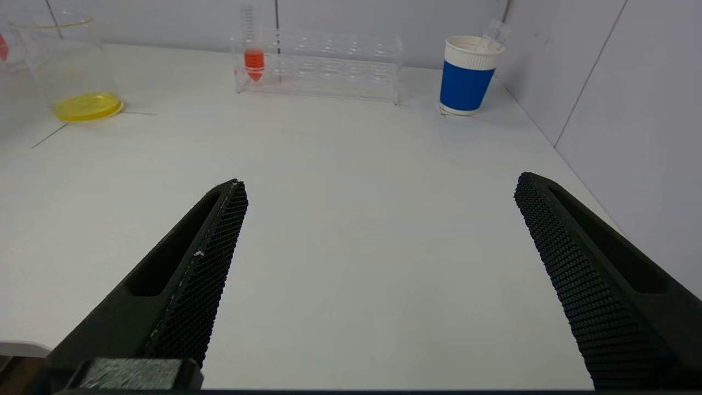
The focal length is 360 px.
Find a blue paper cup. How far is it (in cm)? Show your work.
Location: (469, 65)
Opposite edges: (467, 115), (475, 36)
Apparent span = √((475 − 467)² + (115 − 36)²) = 79 px
Actual span ≈ 11.0 cm
Distance = focal length × actual span / apparent span = 360 × 11.0 / 79 = 50.1 cm
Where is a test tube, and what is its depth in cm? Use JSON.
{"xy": [254, 58], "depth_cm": 50.1}
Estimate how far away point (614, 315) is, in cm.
7.3
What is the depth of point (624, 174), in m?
0.34
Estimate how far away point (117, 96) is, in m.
0.45
